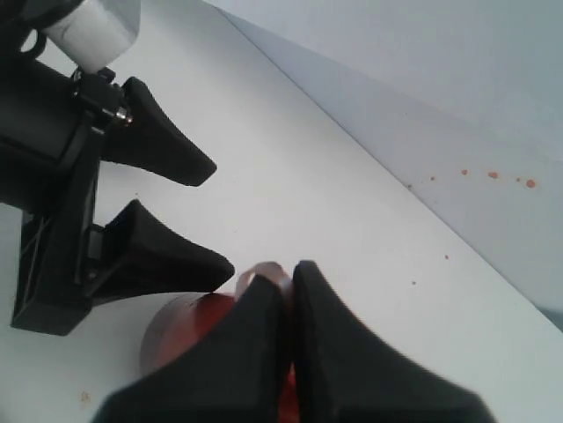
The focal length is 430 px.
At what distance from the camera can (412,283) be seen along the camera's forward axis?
37.3cm

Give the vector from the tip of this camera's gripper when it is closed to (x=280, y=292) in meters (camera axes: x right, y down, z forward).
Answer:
(-0.002, -0.011, -0.021)

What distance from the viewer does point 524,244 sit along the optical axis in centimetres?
37.7

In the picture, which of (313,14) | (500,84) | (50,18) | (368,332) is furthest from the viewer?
(313,14)

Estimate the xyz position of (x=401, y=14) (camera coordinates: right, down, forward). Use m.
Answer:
(0.077, -0.115, 0.280)

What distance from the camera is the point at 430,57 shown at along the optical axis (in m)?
0.276

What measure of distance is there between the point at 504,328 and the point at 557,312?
54mm

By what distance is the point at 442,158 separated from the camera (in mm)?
397

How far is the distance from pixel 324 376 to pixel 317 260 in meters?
0.299

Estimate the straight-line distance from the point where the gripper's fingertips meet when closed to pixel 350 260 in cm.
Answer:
25.6

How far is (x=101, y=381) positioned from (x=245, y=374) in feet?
0.781

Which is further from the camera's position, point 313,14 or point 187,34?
point 187,34

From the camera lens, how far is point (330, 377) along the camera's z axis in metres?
0.062

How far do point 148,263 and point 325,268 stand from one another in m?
0.201

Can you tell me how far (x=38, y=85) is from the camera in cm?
17.9

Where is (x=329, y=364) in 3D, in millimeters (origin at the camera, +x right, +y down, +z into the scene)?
(7, 26, 67)

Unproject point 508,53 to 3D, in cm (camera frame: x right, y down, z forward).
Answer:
(12.7, -7.9, 24.5)

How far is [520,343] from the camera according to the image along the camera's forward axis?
1.210ft

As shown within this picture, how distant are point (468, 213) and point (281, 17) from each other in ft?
0.794

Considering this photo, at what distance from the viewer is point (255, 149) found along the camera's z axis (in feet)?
1.357

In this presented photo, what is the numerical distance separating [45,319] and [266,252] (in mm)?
202

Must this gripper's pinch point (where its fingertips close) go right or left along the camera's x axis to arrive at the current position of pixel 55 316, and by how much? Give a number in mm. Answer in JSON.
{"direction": "left", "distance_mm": 84}

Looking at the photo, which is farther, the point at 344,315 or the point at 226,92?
the point at 226,92

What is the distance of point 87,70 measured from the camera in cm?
19.3

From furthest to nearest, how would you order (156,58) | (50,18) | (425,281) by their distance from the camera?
1. (156,58)
2. (425,281)
3. (50,18)

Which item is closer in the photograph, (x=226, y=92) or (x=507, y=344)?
(x=507, y=344)

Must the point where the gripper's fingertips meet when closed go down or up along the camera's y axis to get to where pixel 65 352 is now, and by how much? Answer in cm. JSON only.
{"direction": "down", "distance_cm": 6.2}
